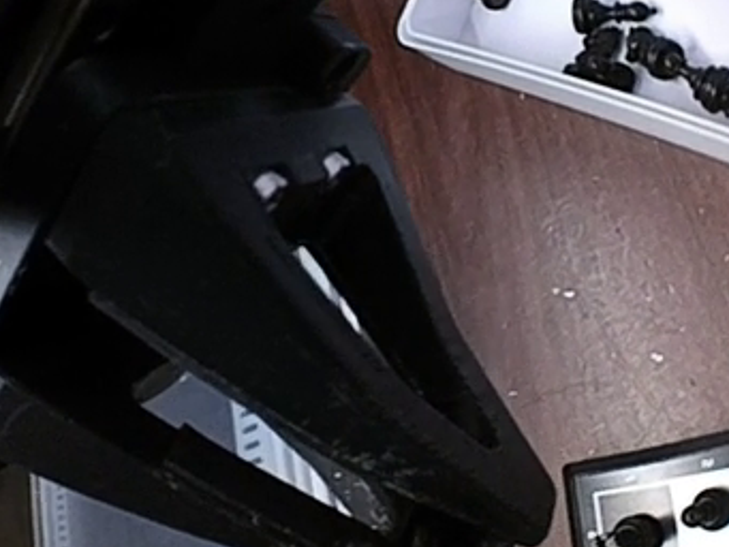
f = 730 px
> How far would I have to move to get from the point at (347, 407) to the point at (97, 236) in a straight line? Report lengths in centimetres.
approx 3.6 cm
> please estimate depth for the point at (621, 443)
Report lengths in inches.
It's 10.8 in away.
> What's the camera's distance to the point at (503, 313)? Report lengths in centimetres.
The point at (503, 313) sits about 32.9 cm away.
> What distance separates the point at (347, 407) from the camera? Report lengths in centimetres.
That's 8.8 cm.
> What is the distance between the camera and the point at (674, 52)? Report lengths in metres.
It's roughly 0.262 m from the lens.
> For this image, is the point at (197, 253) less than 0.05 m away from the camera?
No
